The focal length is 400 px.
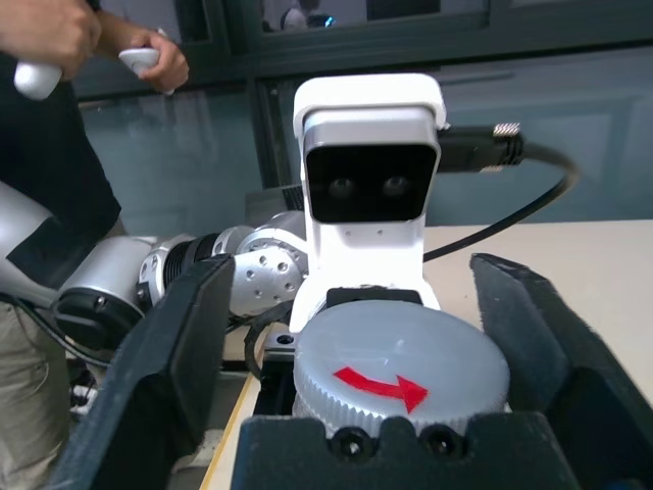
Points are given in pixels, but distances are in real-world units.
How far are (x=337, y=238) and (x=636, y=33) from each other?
101.9cm

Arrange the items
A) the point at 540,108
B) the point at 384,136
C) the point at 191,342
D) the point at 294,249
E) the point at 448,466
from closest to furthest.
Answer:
the point at 448,466 → the point at 191,342 → the point at 384,136 → the point at 294,249 → the point at 540,108

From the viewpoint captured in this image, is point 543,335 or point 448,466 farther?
point 543,335

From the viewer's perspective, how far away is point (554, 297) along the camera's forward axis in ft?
0.310

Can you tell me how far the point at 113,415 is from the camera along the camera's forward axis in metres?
0.063

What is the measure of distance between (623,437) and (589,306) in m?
0.427

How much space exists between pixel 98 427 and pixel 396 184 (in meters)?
0.139

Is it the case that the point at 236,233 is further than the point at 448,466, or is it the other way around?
the point at 236,233

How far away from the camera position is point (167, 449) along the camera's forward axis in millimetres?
76

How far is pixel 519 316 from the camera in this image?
9.6 centimetres

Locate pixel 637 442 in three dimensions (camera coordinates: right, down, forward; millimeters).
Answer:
(51, 32, 65)

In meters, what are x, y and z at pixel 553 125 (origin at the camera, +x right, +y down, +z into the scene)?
(0.569, -0.292, 0.978)

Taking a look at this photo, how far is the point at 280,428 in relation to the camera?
0.207 feet

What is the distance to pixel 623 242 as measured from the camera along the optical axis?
21.41 inches

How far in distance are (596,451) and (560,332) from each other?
2.2 centimetres

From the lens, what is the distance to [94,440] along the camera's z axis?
0.197ft

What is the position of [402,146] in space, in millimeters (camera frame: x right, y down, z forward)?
(32, -38, 157)

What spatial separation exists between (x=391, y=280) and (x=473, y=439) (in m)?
0.137

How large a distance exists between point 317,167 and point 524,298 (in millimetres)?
96

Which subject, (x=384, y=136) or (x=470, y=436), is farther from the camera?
(x=384, y=136)

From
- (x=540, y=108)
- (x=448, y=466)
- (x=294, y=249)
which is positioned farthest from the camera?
(x=540, y=108)

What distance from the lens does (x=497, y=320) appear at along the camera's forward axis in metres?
0.107

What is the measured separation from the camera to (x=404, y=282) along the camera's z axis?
0.645ft
